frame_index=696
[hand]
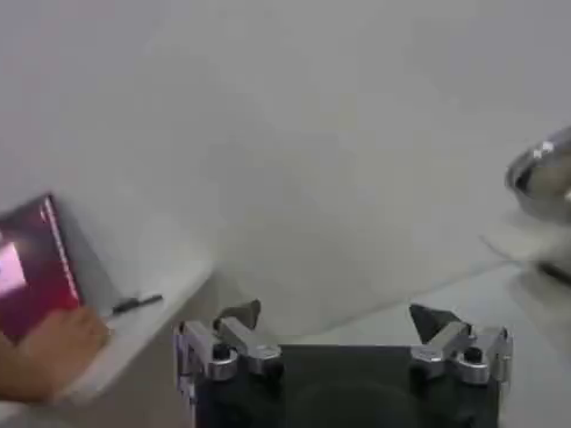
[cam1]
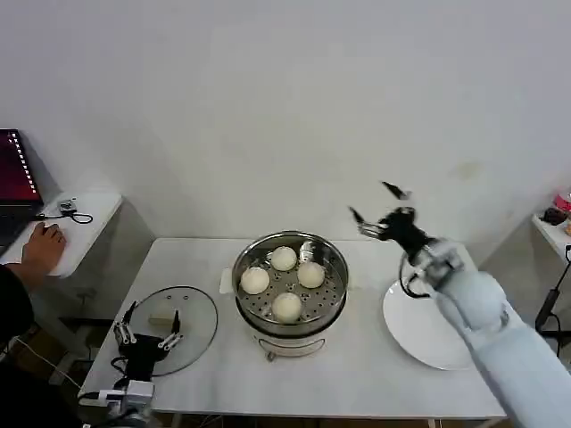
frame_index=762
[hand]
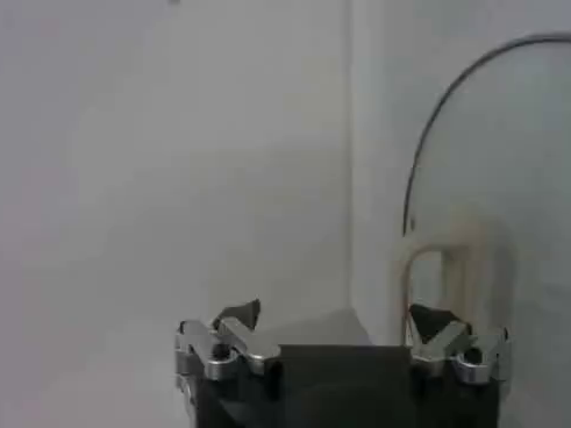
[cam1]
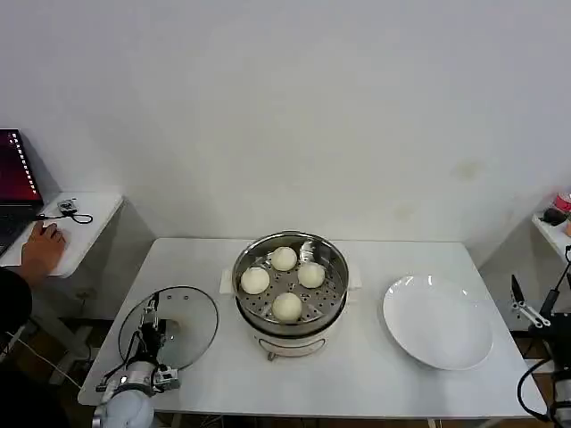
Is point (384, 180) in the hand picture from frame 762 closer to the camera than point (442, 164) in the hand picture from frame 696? yes
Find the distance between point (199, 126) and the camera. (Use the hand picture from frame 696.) 66.8 centimetres
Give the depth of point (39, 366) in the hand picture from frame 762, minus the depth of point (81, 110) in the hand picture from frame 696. -9.7 centimetres
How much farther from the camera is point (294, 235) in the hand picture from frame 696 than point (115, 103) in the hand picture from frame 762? 16.3 centimetres
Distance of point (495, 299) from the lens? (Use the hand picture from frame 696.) 54.9 centimetres
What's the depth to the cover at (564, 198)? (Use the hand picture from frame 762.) 17.5 centimetres
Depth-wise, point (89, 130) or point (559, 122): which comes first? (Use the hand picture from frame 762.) point (559, 122)
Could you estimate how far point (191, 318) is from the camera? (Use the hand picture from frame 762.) 61.4 centimetres
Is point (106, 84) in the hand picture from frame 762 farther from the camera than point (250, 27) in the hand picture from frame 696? no
